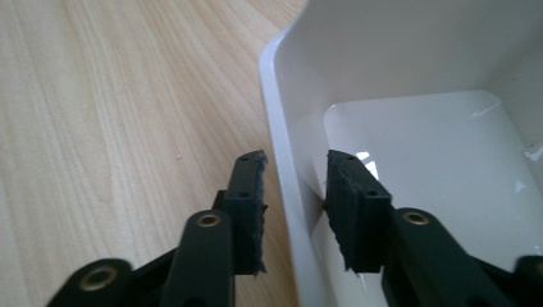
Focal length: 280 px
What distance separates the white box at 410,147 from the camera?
166mm
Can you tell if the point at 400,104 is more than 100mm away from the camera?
Yes
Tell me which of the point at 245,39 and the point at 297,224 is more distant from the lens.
The point at 245,39
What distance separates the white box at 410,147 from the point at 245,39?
123mm
